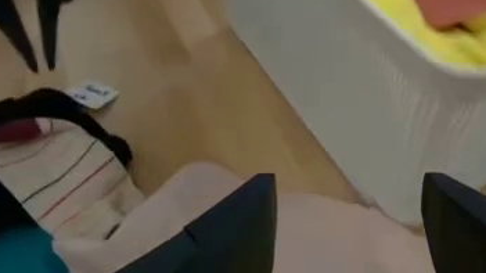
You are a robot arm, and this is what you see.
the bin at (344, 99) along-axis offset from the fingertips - 20.3 centimeters
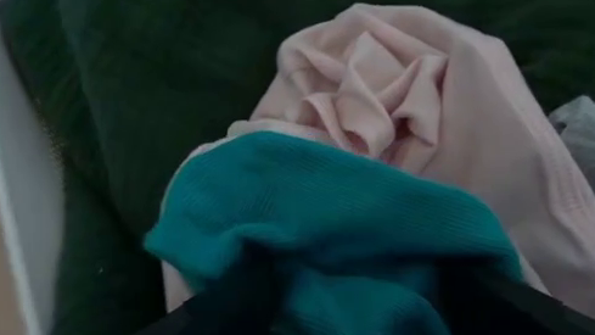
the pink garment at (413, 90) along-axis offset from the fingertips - 2.9 centimeters
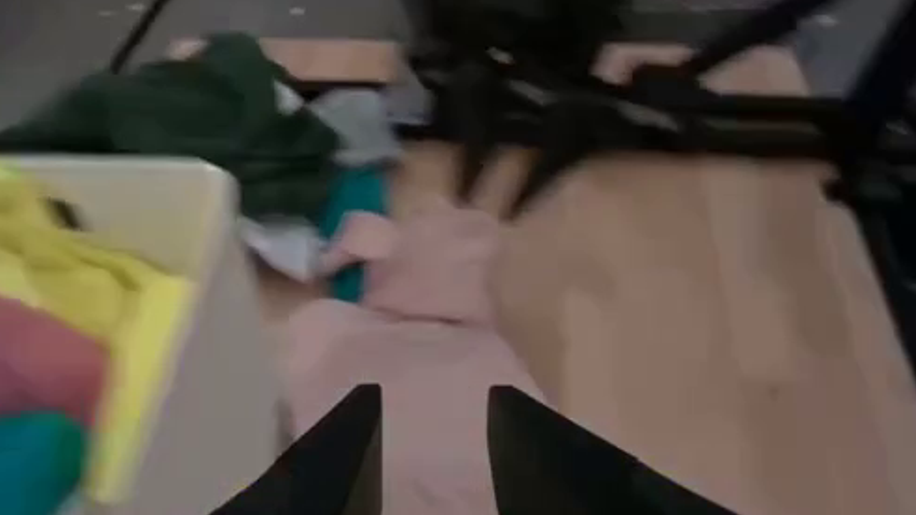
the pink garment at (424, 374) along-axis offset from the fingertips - 32.4 centimeters
